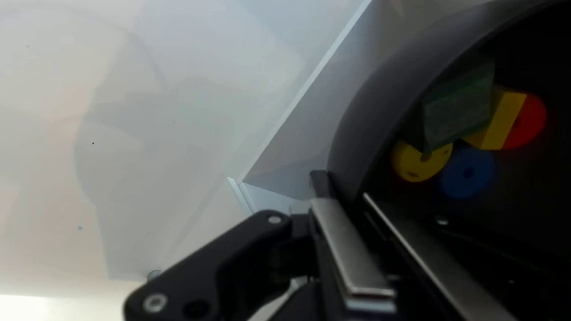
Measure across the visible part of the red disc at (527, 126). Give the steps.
True size ≈ 2.5 cm
Edge pixels: (518, 147), (540, 99)
Apparent size = √((540 − 518)² + (147 − 99)²) = 53 px
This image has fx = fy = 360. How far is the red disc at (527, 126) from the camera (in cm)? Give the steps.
Depth = focal length × true size ÷ apparent size = 360 × 2.5 ÷ 53 = 17.0 cm
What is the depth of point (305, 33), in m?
0.382
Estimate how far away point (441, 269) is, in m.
0.089
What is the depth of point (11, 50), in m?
0.287
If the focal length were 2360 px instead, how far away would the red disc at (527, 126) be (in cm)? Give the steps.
Depth = focal length × true size ÷ apparent size = 2360 × 2.5 ÷ 53 = 111.3 cm
